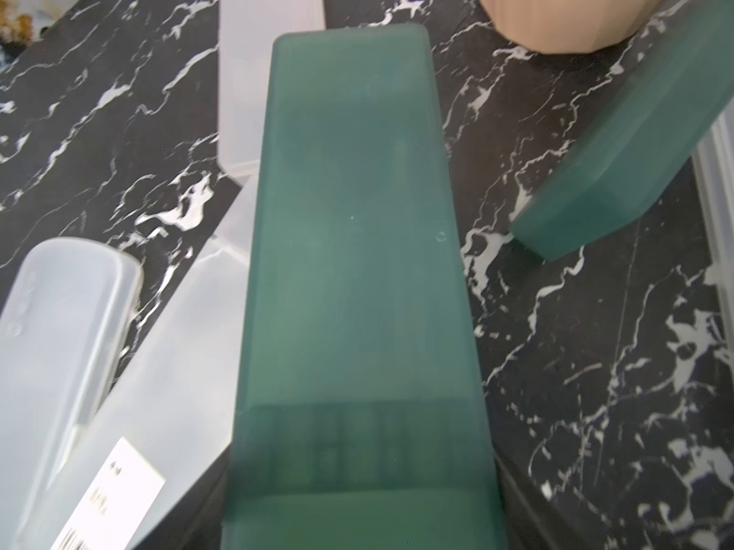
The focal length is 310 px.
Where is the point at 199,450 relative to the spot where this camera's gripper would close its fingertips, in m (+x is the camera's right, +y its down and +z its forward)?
(-0.089, 0.035, 0.068)

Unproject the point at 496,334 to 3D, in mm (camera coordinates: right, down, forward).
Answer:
(67, 29, 159)

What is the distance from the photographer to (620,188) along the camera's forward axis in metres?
0.107

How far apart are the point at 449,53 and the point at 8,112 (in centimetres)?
34.1

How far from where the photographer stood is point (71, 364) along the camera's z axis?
176 mm

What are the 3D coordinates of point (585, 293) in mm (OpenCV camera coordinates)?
(113, 9, 159)

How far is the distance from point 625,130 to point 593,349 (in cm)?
9.6

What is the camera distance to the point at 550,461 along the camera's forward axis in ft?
0.470

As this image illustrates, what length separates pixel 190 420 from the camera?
0.167m

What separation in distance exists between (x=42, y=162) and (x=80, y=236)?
2.89 inches

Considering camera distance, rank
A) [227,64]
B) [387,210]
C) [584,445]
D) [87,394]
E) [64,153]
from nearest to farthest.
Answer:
[387,210] → [584,445] → [87,394] → [227,64] → [64,153]

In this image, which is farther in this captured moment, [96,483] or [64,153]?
[64,153]

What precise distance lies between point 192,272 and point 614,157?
0.213 metres

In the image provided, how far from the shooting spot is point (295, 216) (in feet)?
0.330

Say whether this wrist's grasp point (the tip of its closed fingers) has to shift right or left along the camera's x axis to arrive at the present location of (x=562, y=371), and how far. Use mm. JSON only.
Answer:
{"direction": "right", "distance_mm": 96}

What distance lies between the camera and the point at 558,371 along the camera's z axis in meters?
0.152

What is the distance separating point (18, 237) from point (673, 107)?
0.365 metres

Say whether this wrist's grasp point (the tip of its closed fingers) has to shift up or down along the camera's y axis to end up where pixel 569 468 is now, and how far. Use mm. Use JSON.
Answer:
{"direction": "down", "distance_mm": 32}

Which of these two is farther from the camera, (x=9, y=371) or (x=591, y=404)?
(x=9, y=371)

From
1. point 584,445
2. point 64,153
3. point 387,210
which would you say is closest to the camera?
point 387,210

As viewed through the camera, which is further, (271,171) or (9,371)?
(9,371)

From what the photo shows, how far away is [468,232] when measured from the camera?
174 millimetres

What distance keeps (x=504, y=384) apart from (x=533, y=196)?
9.0cm

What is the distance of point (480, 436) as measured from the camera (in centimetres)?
7.1

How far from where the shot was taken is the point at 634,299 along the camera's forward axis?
0.155m

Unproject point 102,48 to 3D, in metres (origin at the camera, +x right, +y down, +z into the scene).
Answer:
(-0.211, -0.169, 0.247)

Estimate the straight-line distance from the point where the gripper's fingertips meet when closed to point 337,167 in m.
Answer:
0.088
